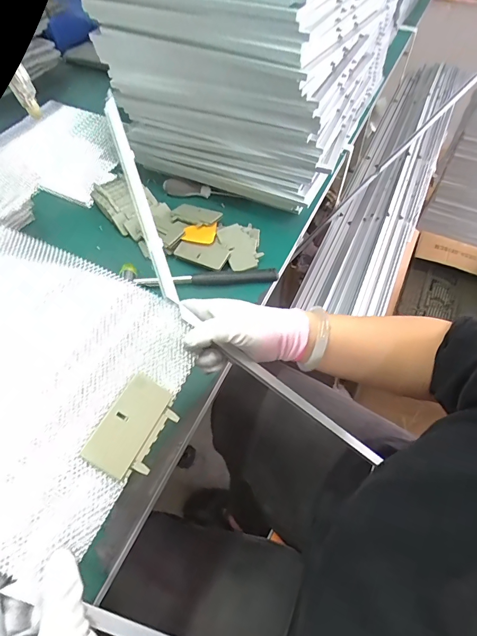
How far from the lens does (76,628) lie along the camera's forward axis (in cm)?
24.6

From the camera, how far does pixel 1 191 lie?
593 mm

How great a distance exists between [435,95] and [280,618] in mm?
1371

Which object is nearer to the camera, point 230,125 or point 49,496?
point 49,496

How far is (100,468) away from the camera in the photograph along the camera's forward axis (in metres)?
0.305

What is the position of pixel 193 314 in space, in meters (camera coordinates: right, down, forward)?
(-0.048, -0.004, 0.398)

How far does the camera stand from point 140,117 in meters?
0.604

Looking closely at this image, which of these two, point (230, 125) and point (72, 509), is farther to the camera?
point (230, 125)

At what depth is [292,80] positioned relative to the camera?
1.453 ft

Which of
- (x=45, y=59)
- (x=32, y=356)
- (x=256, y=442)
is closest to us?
(x=32, y=356)

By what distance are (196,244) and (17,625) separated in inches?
19.13

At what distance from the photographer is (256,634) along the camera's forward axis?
16.80 inches

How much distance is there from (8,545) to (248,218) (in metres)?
0.580

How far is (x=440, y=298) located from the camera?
1.122 meters

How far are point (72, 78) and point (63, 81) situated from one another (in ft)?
0.089

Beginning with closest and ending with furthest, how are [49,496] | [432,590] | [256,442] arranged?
[432,590] < [49,496] < [256,442]

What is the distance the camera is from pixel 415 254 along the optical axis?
43.95 inches

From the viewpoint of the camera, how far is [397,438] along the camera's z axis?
1.918ft

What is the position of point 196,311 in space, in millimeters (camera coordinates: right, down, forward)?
(-45, -6, 401)

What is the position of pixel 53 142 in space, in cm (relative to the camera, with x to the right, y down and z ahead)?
(-43.0, -40.9, 87.7)

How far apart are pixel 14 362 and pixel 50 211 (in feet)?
1.382

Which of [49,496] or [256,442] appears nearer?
[49,496]

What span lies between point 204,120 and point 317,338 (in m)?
0.372
